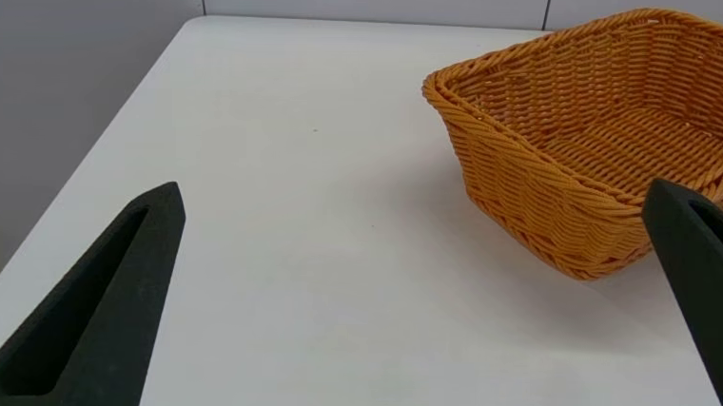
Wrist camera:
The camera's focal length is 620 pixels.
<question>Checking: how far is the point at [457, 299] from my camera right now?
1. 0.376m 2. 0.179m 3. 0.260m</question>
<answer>1</answer>
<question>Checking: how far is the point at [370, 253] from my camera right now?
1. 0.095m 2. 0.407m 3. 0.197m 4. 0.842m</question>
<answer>2</answer>
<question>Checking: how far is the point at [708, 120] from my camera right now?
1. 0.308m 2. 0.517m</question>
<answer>2</answer>
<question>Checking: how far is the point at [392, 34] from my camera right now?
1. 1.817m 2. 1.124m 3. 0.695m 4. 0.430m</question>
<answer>3</answer>
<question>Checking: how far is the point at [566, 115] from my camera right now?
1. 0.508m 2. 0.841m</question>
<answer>1</answer>
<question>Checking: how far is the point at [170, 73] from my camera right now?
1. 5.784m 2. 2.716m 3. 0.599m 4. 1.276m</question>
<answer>3</answer>
